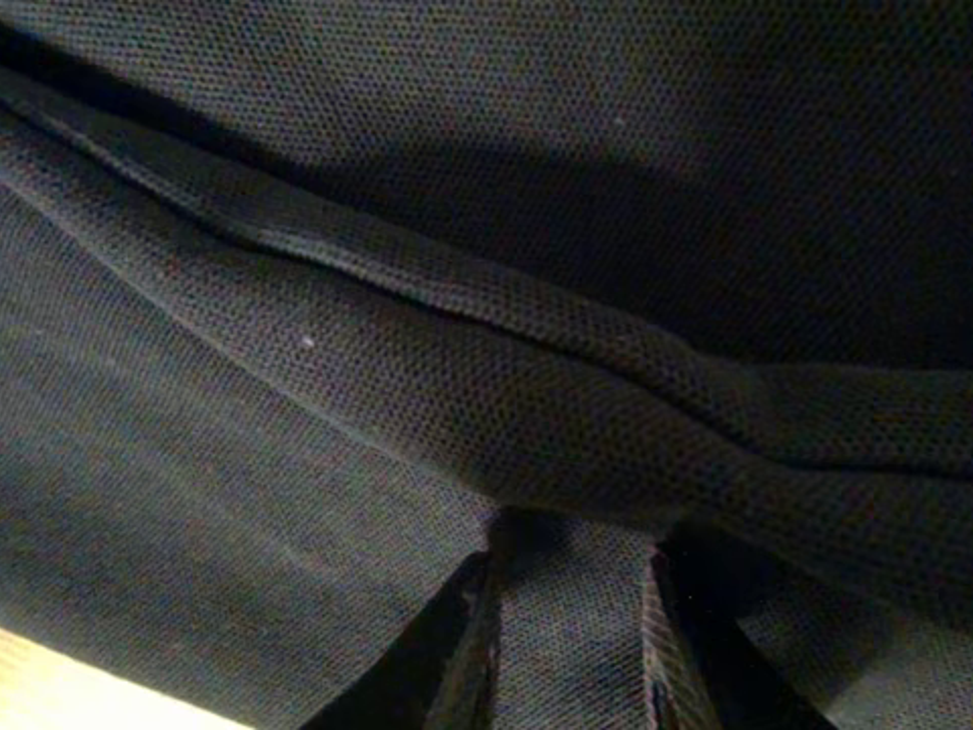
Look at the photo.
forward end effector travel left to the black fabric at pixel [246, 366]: 7 mm
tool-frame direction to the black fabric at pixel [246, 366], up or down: Up
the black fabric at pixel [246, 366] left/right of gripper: Left
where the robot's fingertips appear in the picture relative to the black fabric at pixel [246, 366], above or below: Below
